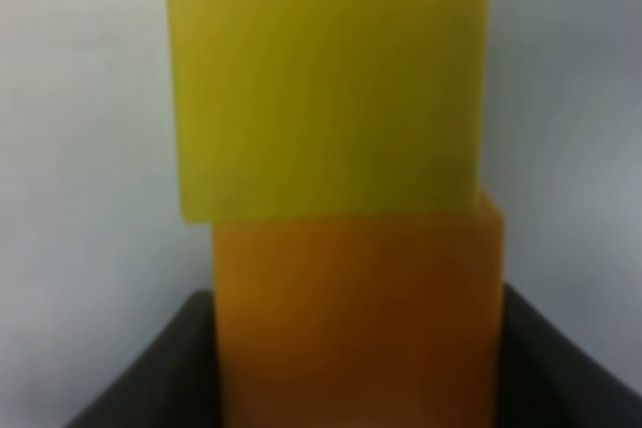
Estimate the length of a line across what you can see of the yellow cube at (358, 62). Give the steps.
Actual size ≈ 3.9 cm
Edge pixels: (173, 62), (483, 62)
Size in the image = 483 − 173 = 310 px
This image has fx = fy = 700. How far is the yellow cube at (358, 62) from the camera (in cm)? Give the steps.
Distance from the camera = focal length × actual size ÷ size in the image = 700 × 3.9 ÷ 310 = 8.8 cm
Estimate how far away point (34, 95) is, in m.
0.118
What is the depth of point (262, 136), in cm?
8.9
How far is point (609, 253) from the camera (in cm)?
13.6
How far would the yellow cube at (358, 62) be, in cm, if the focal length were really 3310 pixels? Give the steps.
Distance from the camera = focal length × actual size ÷ size in the image = 3310 × 3.9 ÷ 310 = 41.6 cm
